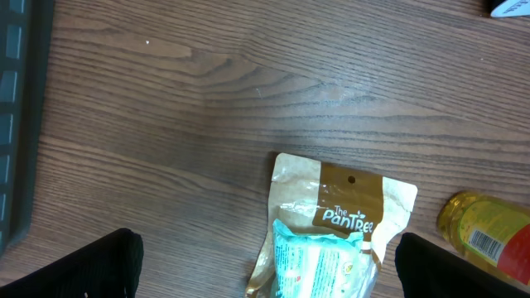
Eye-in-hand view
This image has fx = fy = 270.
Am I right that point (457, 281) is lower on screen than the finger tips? Yes.
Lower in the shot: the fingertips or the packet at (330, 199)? In the shot, the fingertips appear lower than the packet at (330, 199).
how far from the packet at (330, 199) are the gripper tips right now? 6.3 inches.
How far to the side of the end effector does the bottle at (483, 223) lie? From here, 7.5 inches right.
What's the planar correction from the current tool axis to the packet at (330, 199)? The gripper should go 2.3 inches right and 3.0 inches down.
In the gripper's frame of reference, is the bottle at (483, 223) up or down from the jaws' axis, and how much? Go 3.4 inches down.
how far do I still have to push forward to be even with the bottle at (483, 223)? Approximately 4.3 inches.
